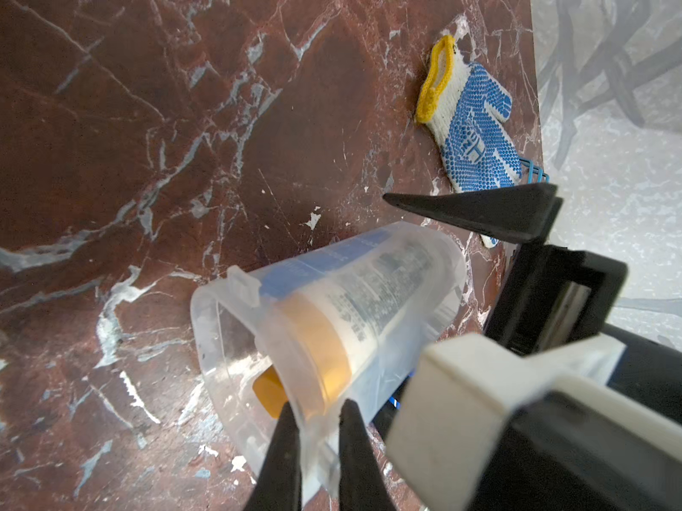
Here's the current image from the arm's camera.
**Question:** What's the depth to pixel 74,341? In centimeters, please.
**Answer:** ~11 cm

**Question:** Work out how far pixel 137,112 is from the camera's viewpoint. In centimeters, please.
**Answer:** ~12 cm

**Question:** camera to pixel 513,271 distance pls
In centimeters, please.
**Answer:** ~16 cm

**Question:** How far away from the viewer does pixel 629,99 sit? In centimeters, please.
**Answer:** ~42 cm

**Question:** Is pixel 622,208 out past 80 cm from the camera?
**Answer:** no

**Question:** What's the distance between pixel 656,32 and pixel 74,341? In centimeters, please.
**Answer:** ~63 cm

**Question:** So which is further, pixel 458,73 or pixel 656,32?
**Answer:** pixel 656,32

